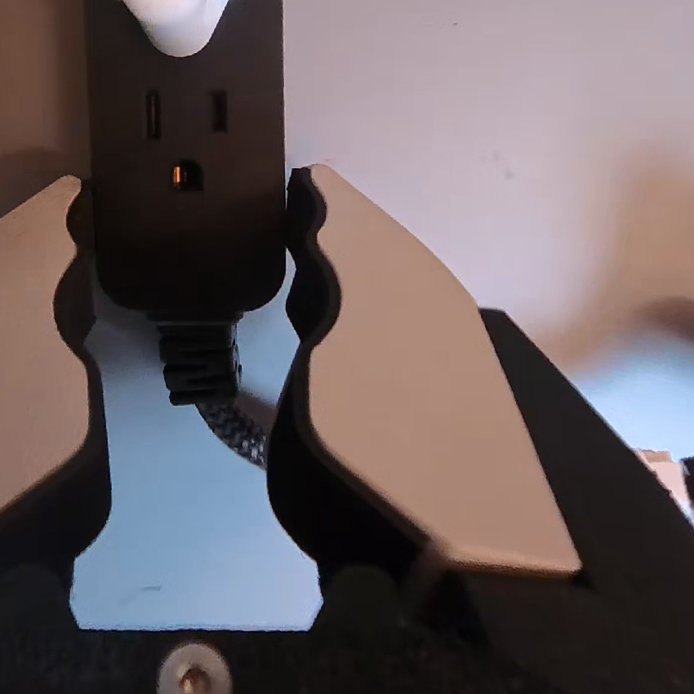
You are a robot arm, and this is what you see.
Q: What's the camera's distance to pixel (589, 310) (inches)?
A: That's 6.8 inches.
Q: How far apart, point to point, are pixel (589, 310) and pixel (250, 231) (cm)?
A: About 8.8 centimeters, straight-line.
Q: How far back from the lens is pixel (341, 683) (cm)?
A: The depth is 5.6 centimeters.
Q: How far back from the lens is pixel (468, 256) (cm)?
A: 16.3 centimeters, roughly.
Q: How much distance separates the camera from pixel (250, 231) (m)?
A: 0.125 meters from the camera.
